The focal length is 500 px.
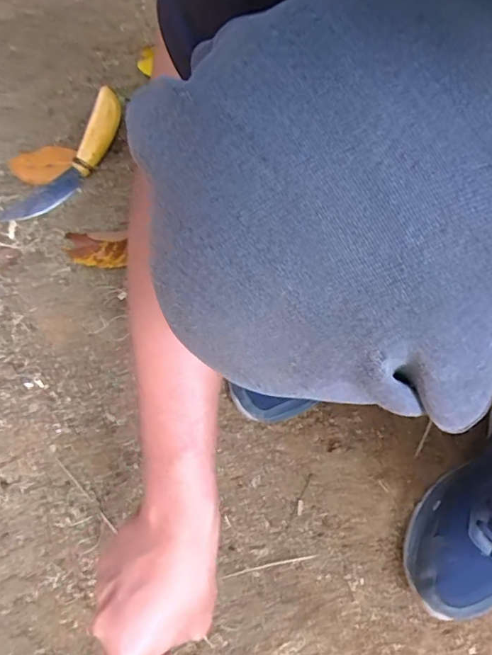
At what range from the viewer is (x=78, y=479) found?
1.743ft

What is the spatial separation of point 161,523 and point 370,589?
0.29 metres

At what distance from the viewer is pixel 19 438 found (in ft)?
1.78

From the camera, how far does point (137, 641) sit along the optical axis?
322 millimetres

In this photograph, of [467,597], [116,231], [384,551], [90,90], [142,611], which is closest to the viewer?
[142,611]

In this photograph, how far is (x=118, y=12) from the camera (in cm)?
72.7

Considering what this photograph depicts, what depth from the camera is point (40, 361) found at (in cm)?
56.3

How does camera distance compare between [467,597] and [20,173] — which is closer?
[467,597]

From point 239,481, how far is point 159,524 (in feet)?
0.68

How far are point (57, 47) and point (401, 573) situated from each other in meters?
0.81

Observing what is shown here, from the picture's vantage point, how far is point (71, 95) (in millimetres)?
684

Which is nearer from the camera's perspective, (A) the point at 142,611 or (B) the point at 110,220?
(A) the point at 142,611

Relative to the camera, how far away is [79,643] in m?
0.49

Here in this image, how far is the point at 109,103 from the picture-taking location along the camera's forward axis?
63.9cm

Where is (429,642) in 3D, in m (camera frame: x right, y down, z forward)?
(0.186, 0.320, 0.503)

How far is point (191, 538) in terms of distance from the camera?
1.084 ft

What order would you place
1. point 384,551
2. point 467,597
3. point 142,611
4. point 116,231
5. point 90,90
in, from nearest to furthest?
point 142,611 → point 467,597 → point 384,551 → point 116,231 → point 90,90

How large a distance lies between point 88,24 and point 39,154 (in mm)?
238

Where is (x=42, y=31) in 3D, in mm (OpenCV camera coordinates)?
(-294, -427, 715)

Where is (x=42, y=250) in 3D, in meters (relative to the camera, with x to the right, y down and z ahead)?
(-0.249, -0.094, 0.605)

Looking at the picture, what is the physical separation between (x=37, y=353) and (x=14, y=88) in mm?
392

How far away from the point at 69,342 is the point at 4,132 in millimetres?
316

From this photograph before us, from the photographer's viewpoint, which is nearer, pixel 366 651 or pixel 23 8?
pixel 366 651
